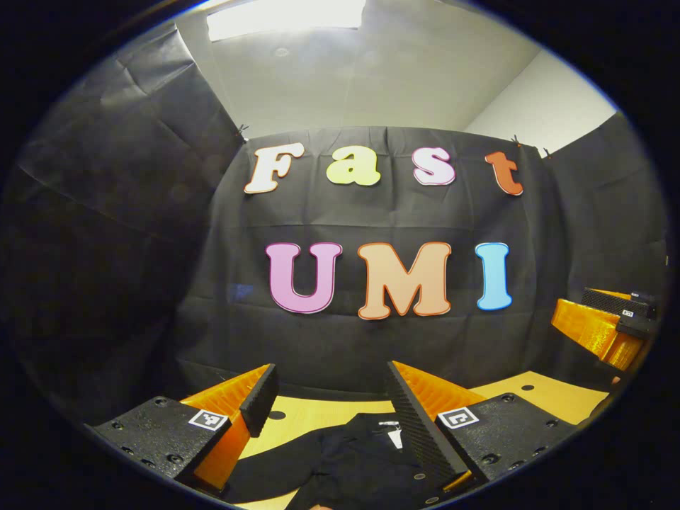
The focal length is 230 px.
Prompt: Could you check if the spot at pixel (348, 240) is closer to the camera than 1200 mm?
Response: yes

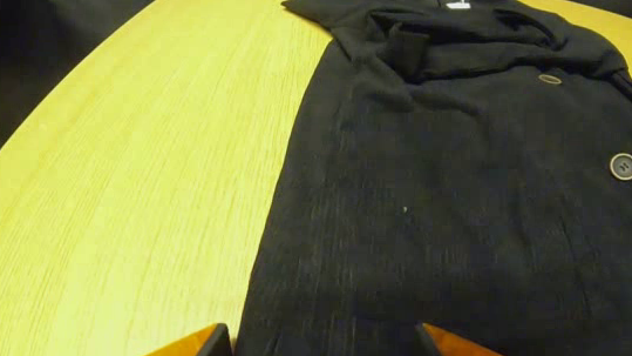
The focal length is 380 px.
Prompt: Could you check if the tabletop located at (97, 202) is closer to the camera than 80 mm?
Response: no

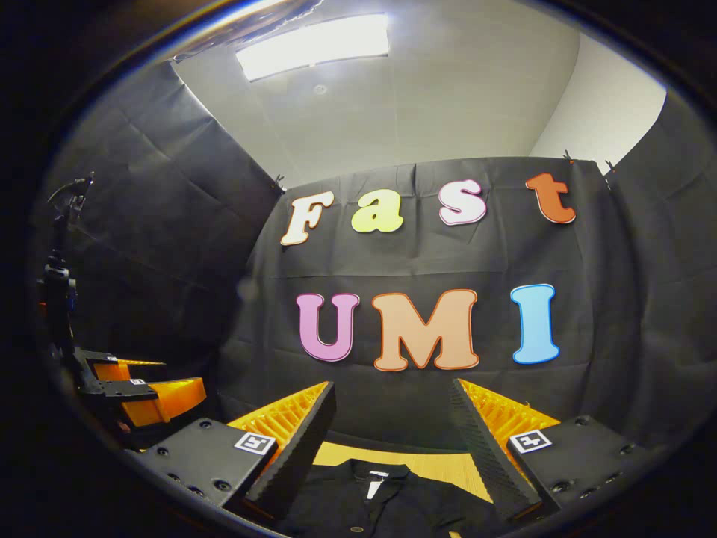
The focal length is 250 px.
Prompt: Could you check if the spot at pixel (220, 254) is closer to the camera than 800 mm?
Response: no

